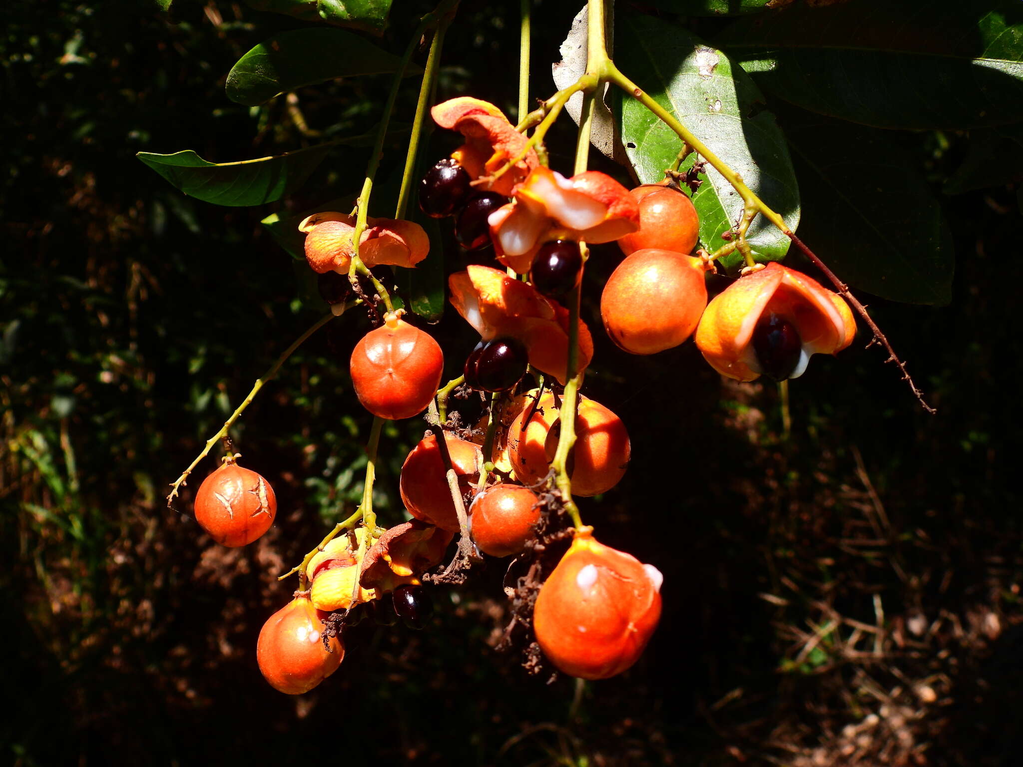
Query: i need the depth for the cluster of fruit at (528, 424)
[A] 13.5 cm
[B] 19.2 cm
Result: B
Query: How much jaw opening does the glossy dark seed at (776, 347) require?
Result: 0.8 cm
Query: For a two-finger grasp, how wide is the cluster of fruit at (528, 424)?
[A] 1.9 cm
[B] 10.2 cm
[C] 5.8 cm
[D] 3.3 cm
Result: B
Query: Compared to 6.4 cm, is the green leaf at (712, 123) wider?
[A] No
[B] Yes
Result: A
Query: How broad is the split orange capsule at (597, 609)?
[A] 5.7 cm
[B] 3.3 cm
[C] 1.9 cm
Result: C
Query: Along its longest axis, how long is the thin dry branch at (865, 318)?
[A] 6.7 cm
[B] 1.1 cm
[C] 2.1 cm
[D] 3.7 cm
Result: D
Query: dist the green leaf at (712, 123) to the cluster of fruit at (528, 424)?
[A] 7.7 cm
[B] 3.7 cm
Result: A
